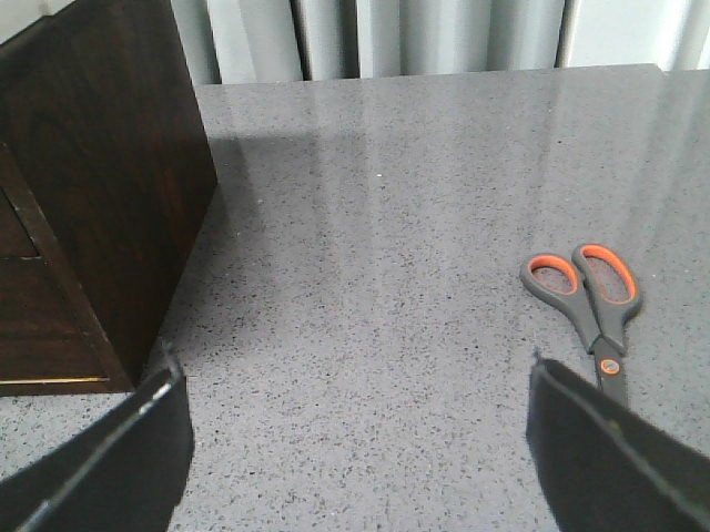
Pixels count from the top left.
**Question:** The scissors: how far in front of the fingers, along the direction the hand points? Answer in a sentence.
**Answer:** In the pointing direction, the distance still to close between the jaws and the scissors is 226 mm.

**Question:** What's the lateral misalignment of the scissors relative to the jaws? Answer in a sentence.
**Answer:** Lining my fingers up with the scissors takes a sideways move of 162 mm to the right.

